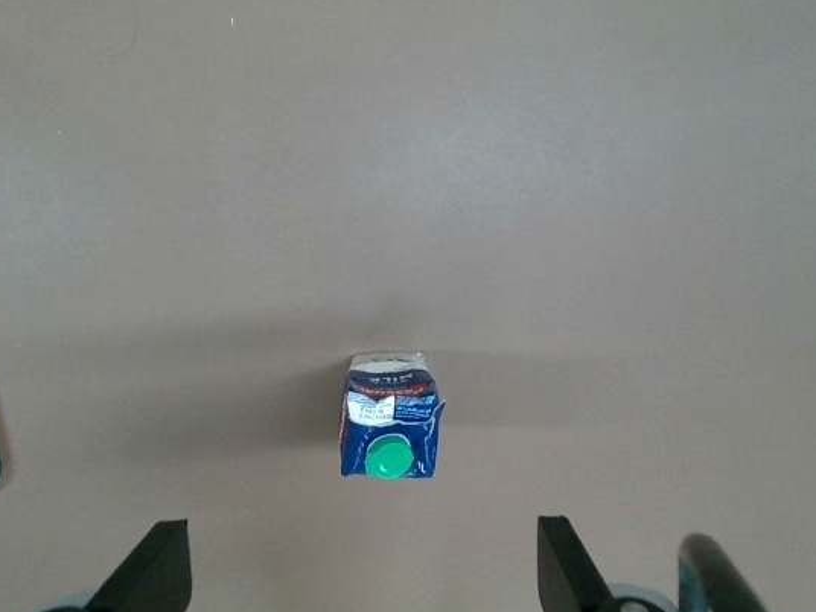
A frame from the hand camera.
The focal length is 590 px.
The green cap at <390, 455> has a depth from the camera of 41.9 centimeters.
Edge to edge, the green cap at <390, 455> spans 3.4 centimeters.
